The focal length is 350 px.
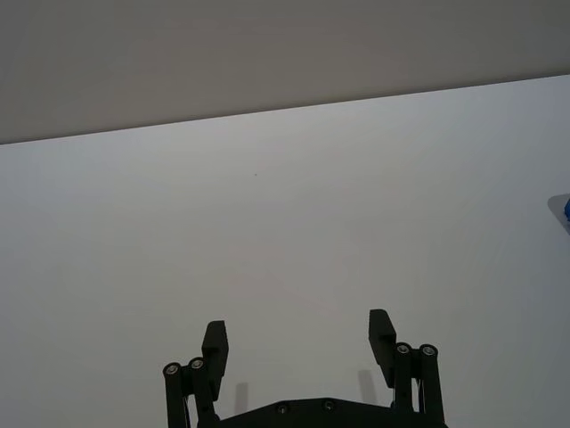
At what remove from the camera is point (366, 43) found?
422mm

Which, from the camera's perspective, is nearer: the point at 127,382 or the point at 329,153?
the point at 127,382

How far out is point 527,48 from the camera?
1.415 ft

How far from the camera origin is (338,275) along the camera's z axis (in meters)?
0.282

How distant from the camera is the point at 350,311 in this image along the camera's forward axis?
0.853 ft

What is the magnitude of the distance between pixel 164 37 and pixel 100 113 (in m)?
0.142

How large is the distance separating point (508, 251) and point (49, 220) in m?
0.429

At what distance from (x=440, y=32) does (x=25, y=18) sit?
1.552ft

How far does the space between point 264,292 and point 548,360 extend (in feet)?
0.639

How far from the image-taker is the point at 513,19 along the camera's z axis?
1.337 feet

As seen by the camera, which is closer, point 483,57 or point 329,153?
point 329,153

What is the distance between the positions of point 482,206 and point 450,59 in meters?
0.225

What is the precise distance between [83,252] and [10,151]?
231 millimetres

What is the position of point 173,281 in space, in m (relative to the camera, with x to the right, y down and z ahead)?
(-0.096, 0.061, 0.295)

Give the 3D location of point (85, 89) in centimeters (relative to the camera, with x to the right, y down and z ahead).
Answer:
(-25.8, -15.3, 44.5)

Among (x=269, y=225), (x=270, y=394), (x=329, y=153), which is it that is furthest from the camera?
(x=329, y=153)

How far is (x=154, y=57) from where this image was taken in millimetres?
425

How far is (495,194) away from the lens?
32.0 centimetres

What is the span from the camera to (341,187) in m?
0.349

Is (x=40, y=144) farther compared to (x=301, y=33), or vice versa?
(x=40, y=144)

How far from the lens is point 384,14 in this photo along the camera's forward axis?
401 millimetres

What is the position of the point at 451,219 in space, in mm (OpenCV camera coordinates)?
(145, 9, 307)

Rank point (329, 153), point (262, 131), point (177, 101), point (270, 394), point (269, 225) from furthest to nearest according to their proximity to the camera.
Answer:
point (177, 101), point (262, 131), point (329, 153), point (269, 225), point (270, 394)
